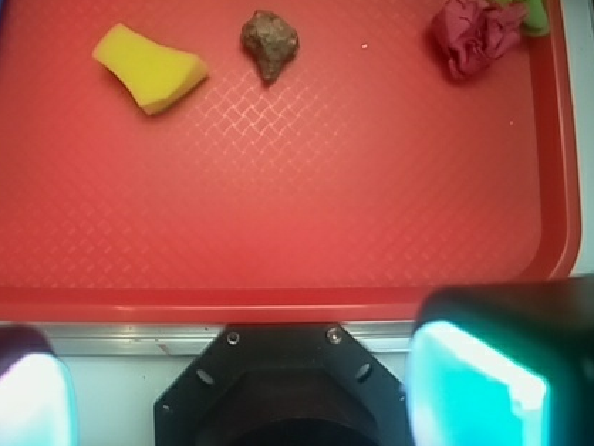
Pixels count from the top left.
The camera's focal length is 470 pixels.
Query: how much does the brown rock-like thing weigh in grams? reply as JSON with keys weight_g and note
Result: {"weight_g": null, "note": "can't tell weight from a photo"}
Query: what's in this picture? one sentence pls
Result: A wrist-camera view of a red textured tray holding a yellow foam-like piece, a brown rock-like lump, a crumpled reddish-pink wad and something green at the corner, with dark gripper parts along the bottom.
Query: What's the distance from my viewpoint to the point at (485, 80) (centimetres)?
Result: 31.6 centimetres
Query: distance between the red paper @ (472, 34) and the point at (171, 360) (centimetres)?
Result: 27.1 centimetres
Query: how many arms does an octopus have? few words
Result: Eight arms
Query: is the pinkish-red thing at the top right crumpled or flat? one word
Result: crumpled
Query: distance camera the red paper @ (472, 34)
Answer in centimetres.
Result: 28.5 centimetres
Query: Given 60 centimetres, is the point at (354, 262) nearer the camera than that?
Result: yes
